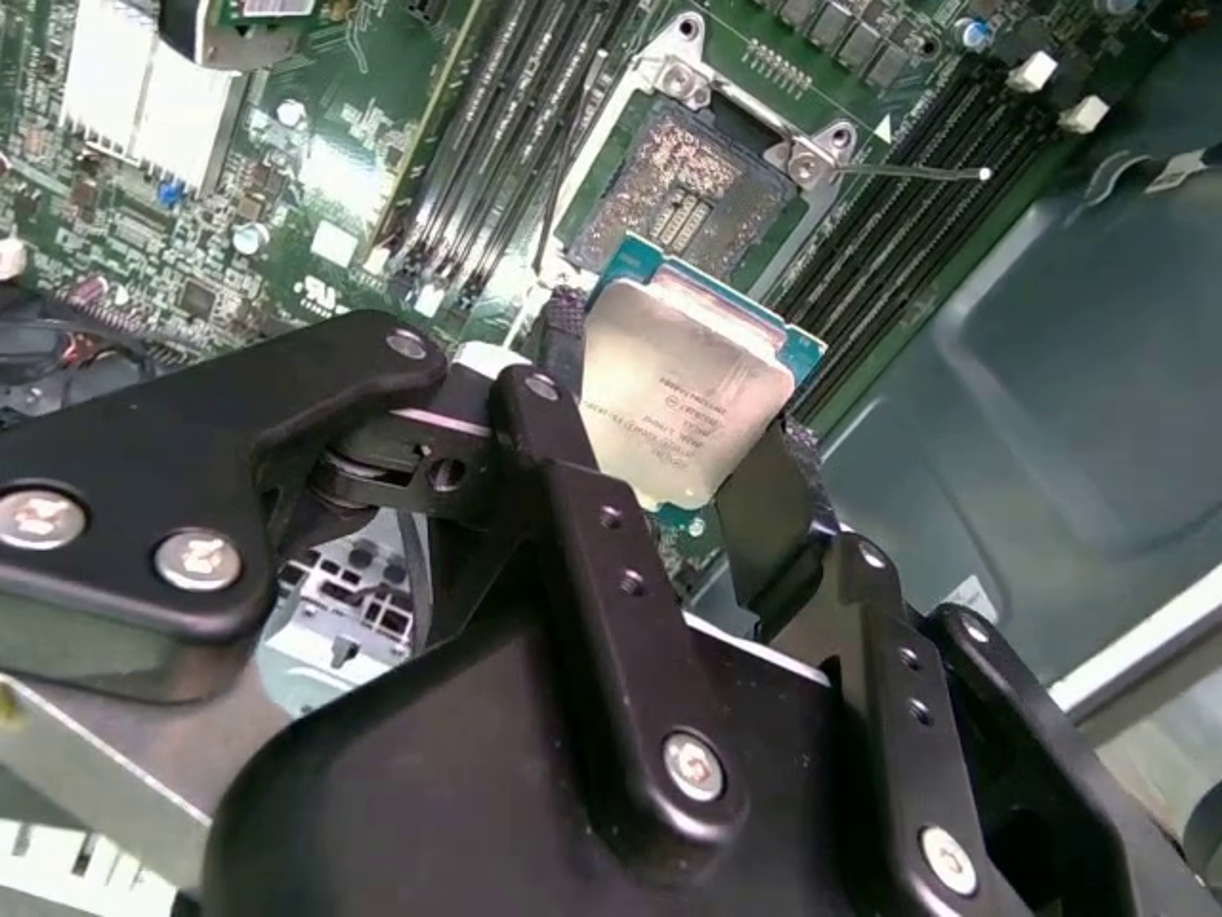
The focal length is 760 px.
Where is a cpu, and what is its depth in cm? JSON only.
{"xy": [682, 392], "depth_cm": 14.8}
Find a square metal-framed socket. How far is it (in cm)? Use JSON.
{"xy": [697, 172], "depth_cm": 23.5}
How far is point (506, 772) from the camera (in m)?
0.06
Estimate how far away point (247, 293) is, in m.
0.27
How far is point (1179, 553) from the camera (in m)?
0.14
